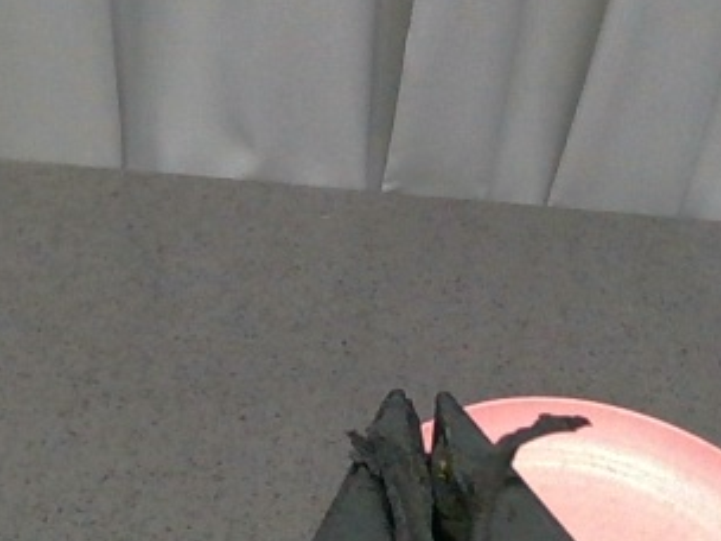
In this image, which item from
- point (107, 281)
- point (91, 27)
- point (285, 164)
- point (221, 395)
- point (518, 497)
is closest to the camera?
point (518, 497)

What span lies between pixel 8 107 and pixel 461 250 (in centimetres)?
36.0

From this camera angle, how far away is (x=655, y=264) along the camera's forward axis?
2.239 feet

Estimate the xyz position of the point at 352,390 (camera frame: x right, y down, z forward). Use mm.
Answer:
(-5, 68, 541)

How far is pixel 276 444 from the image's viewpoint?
1.641 feet

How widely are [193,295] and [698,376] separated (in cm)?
31.6

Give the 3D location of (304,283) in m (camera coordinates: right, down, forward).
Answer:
(-0.037, 0.008, 0.625)

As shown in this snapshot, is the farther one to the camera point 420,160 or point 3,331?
point 420,160

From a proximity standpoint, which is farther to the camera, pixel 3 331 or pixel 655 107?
pixel 655 107

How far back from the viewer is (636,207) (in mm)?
735

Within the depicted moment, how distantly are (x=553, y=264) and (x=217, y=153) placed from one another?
0.268m

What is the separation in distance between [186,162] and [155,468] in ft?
1.052

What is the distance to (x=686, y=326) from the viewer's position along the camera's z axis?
62.5cm

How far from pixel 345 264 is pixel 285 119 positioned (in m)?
0.132

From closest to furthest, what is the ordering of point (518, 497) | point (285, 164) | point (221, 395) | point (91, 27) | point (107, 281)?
point (518, 497) < point (221, 395) < point (107, 281) < point (91, 27) < point (285, 164)

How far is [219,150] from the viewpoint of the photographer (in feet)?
2.393

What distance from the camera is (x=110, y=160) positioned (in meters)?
0.734

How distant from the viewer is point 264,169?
28.82 inches

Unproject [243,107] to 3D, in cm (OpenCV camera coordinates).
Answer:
(-8.9, -12.2, 70.7)

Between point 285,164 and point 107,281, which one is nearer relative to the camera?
point 107,281

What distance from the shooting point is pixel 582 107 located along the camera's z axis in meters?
0.677

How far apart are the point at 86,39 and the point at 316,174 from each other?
197 millimetres

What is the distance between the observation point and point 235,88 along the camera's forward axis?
699 millimetres
